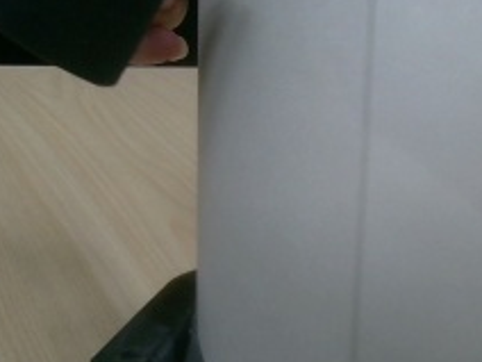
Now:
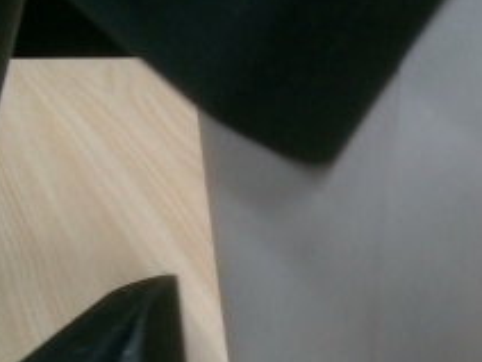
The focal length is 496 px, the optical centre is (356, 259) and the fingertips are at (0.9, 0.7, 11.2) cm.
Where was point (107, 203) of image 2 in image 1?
[51, 205]
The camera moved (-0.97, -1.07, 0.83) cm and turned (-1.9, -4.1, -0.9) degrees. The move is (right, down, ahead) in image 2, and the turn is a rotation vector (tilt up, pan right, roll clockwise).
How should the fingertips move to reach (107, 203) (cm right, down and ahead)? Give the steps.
Match in image 1: (51, 205)
Lens distortion: small
Without the rotation = (51, 205) rotated by (1.9, 4.1, 0.9) degrees = (98, 186)
Shift in y = 186 − 203 = -17 px
Pixels from centre = 186 − 259 = -73 px
Depth = (focal length × move down − pixels from centre × move ahead) ÷ shift = (496 × (-1.07) − (-73) × 0.83) ÷ (-17) = (-530.72 − (-60.59)) ÷ (-17) = -470.13 ÷ (-17) = 27.7 cm
Right of the camera = (x − centre x) × depth ÷ focal length = (107 − 356) × 27.7 ÷ 496 = -13.9 cm
Down from the camera = (y − centre y) × depth ÷ focal length = (203 − 259) × 27.7 ÷ 496 = -3.1 cm
Offset = (right, down, depth) − fingertips = (-13.9, -3.1, 27.7) − (0.9, 0.7, 11.2) = (-14.8, -3.8, 16.5) cm
Between the fingers? no
